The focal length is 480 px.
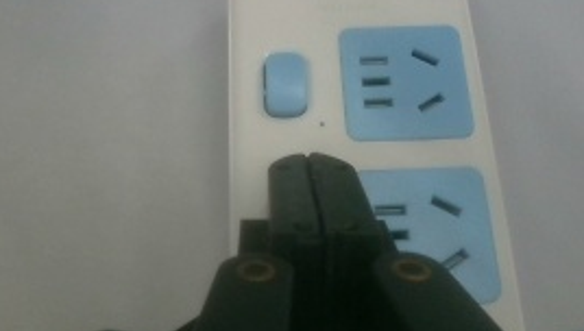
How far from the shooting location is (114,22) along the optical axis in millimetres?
167

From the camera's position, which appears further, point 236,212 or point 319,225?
point 236,212

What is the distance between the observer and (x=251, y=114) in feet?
0.42

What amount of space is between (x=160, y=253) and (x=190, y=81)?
5.9 cm

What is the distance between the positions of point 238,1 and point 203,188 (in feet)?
0.19

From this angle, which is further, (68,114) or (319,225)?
(68,114)

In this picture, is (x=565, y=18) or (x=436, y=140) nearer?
(x=436, y=140)

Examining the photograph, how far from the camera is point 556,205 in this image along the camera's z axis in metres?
0.16

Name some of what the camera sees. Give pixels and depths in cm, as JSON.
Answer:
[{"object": "blue sockets", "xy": [402, 79], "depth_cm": 13.3}, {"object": "blue switch", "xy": [284, 83], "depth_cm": 13.0}]

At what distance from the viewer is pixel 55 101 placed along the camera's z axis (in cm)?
15.9

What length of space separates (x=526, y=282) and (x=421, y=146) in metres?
0.06

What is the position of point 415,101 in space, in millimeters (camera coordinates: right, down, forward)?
(33, -18, 131)

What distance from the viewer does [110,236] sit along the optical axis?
147 mm

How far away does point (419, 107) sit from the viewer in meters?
0.13

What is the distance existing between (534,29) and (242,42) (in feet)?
0.36

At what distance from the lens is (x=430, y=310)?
63 mm

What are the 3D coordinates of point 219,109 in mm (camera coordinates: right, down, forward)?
(-25, -19, 160)

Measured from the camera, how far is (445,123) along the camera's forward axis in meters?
0.13
